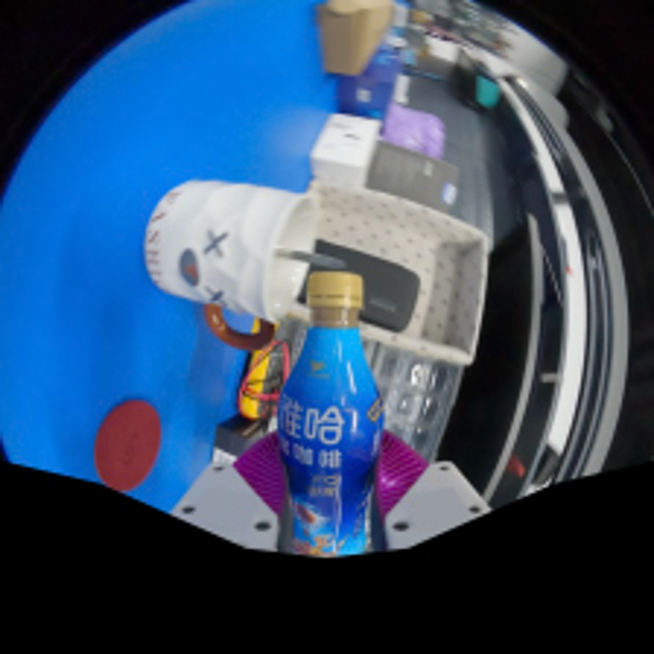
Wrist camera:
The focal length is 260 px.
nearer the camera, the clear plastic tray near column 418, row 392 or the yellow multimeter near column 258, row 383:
The yellow multimeter
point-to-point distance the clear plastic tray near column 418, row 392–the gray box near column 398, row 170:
45.4 cm
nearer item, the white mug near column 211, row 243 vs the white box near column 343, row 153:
The white mug
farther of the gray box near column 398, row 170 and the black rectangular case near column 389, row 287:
The gray box
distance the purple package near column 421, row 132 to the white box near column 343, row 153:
28.6 cm
